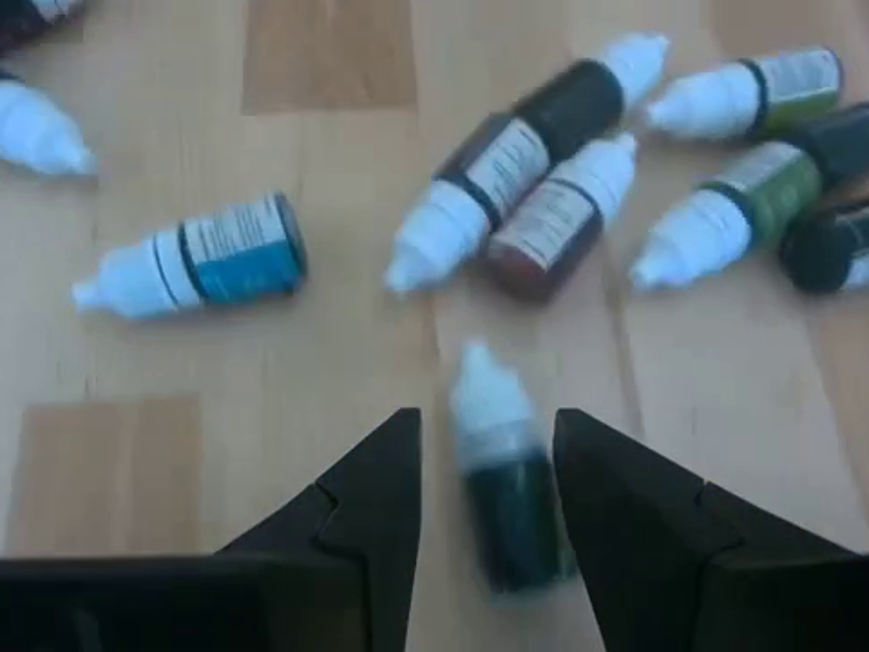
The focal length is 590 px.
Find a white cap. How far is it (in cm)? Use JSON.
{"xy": [703, 234], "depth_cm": 12.8}
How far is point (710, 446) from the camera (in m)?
0.128
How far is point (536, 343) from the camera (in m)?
0.134
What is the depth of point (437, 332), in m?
0.135
